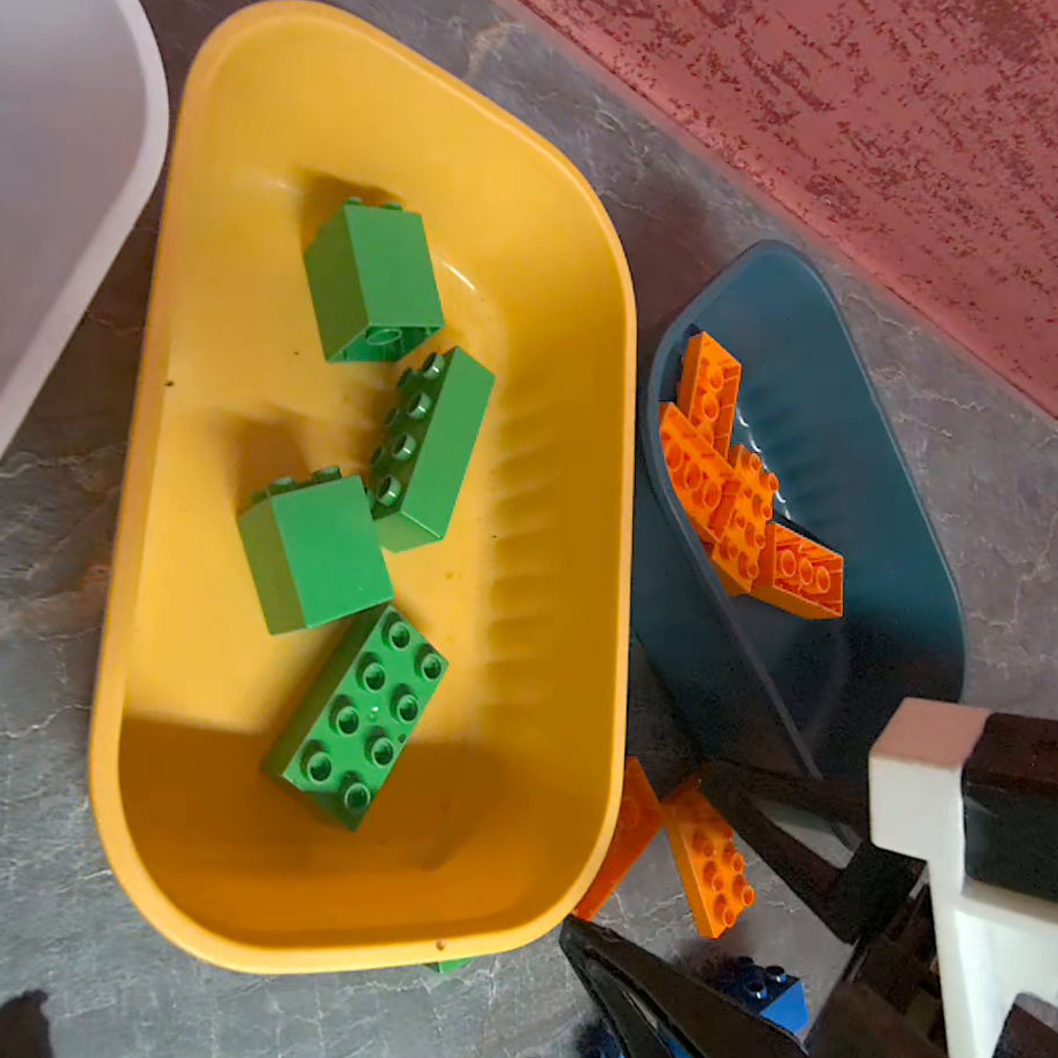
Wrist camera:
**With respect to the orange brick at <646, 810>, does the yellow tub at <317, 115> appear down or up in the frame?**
up

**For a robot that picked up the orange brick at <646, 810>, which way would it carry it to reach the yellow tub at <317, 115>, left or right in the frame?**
left

